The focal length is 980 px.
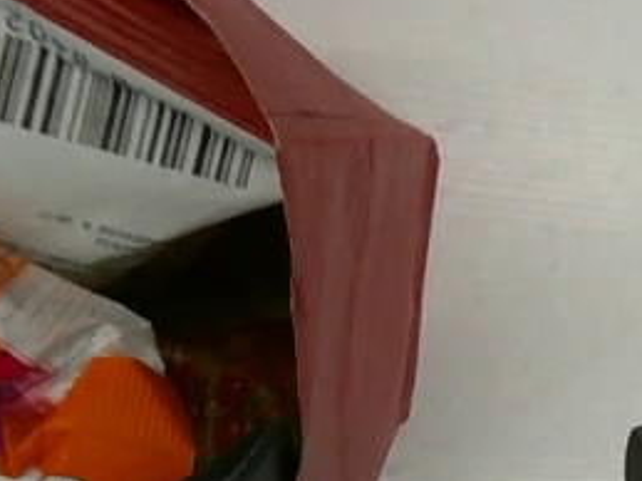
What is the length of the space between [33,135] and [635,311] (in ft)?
0.895

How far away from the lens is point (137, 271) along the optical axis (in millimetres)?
221

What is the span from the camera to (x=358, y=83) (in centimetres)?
39.9

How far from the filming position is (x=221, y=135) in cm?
19.4

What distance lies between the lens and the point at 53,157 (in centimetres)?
19.5

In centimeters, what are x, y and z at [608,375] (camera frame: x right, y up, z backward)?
(11.9, -5.6, -39.0)

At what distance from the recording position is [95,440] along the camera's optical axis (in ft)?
0.590

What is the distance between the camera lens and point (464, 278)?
39.4 cm

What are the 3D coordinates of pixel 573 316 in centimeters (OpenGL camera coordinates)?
(10.4, -3.1, -39.1)

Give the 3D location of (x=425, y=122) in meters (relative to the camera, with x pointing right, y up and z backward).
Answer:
(0.043, 0.047, -0.397)

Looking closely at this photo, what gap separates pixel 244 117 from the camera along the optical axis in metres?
0.190

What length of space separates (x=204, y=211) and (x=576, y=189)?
227 millimetres

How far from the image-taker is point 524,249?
394 millimetres

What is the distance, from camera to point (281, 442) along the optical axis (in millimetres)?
141

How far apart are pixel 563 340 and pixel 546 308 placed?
15 mm

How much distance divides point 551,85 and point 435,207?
0.069 meters
